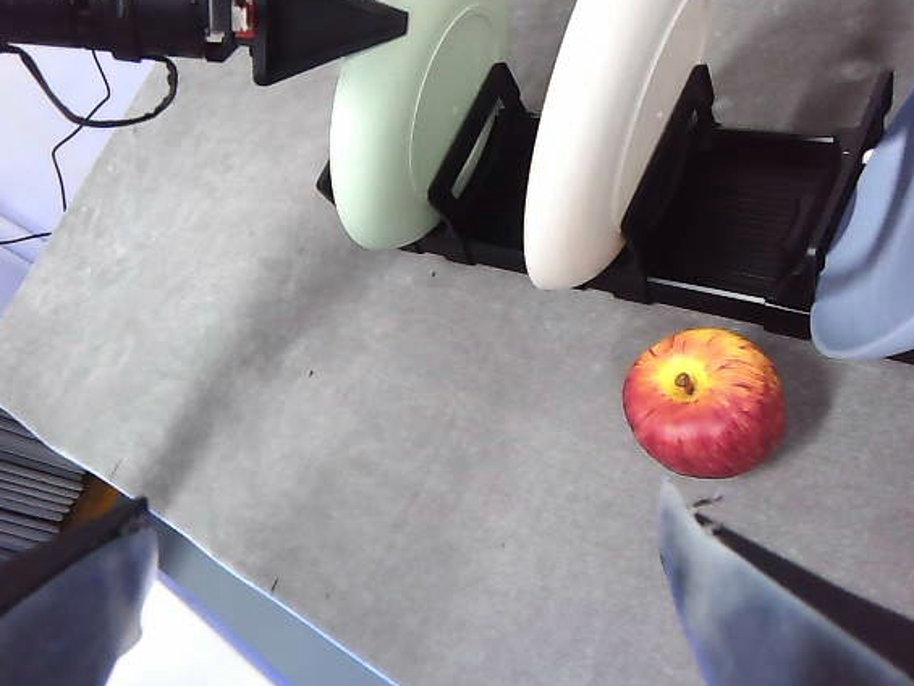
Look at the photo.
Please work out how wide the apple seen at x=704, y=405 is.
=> 7.3 centimetres
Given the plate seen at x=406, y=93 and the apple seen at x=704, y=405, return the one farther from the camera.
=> The plate
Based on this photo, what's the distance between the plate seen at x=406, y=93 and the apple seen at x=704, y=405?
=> 22.9 centimetres
